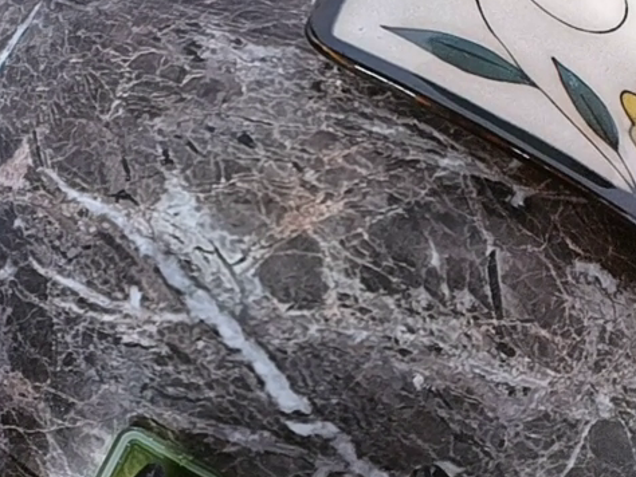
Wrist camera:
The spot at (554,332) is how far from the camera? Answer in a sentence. That's 0.105 m.
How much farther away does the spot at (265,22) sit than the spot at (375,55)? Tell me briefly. Just about 0.022 m.
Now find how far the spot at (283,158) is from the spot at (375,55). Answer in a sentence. That's roughly 0.033 m.
